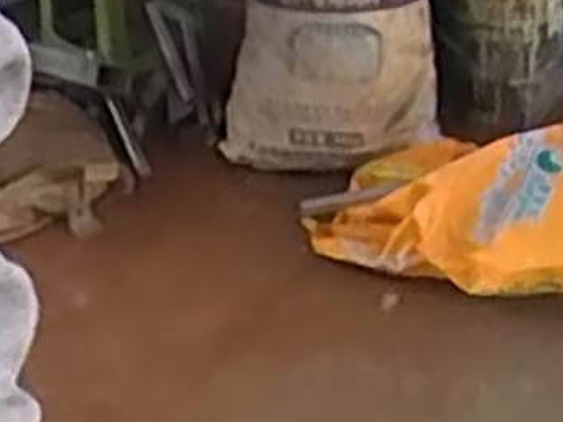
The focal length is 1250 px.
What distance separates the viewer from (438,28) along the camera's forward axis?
2242 mm

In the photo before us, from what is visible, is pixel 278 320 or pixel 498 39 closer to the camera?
pixel 278 320

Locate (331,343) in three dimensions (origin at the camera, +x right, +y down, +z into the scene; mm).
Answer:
(71, 185, 1782)

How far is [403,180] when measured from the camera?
2057 millimetres

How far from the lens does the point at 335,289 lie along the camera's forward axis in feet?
6.684

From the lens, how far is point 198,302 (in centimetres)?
192.4

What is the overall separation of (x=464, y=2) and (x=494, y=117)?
0.227m

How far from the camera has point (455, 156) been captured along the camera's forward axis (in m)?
2.060

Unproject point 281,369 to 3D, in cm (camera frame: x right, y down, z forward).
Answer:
(0.0, 22.0, 177.2)

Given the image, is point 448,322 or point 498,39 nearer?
point 448,322

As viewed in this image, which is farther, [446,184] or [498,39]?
[498,39]

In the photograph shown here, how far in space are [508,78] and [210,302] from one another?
2.397 feet

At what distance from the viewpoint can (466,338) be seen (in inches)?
74.08

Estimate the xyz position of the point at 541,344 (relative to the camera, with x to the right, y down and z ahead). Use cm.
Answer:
(38.0, 19.5, 184.8)

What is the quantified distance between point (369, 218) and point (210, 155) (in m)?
0.428

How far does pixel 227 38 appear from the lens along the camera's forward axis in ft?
8.478

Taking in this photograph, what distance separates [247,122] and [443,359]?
1.926 feet

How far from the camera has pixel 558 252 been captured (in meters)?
1.805

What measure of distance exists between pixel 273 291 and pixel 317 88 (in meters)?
0.380

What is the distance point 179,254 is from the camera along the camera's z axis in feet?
6.648

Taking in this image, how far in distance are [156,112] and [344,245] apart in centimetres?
52.7
